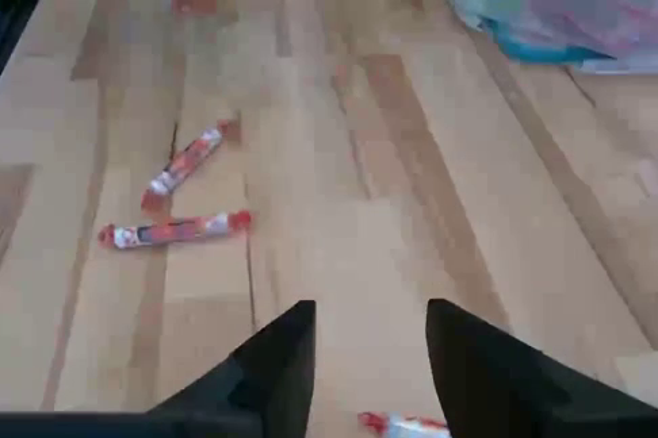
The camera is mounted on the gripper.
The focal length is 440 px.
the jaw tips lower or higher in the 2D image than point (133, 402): Higher.
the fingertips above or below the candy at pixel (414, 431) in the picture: Above.
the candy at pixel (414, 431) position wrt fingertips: Right: 1 inch, down: 3 inches, forward: 2 inches.
